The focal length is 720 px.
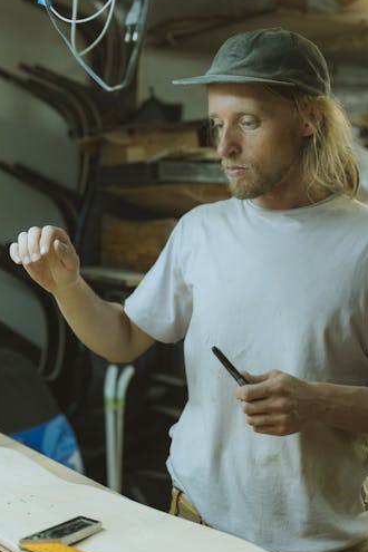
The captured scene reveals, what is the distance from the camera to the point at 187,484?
1482 millimetres

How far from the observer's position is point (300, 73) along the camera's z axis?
4.68 feet

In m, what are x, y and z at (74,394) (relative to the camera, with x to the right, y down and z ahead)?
(-0.49, 0.52, 3.23)

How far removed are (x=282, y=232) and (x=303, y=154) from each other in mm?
185

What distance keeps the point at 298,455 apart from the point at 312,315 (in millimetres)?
264

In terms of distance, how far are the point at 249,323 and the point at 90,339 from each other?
1.30 ft

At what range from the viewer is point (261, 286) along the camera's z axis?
1428 millimetres

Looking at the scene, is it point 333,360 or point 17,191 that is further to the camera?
point 17,191

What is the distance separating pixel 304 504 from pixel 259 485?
0.30 ft

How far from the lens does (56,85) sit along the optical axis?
335cm

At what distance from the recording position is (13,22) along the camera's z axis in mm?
3335

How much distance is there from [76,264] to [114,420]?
1.62 m

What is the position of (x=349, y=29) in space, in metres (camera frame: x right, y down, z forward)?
(0.75, -1.12, 3.20)

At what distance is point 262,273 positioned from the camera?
144 centimetres

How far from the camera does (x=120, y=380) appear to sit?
286cm

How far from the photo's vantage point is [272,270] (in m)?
1.43

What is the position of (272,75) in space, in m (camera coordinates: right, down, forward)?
(0.18, -0.40, 1.40)

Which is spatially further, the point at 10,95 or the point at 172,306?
the point at 10,95

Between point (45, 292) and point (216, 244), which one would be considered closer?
point (216, 244)

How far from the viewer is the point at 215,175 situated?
286 cm

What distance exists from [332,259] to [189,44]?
8.21 ft
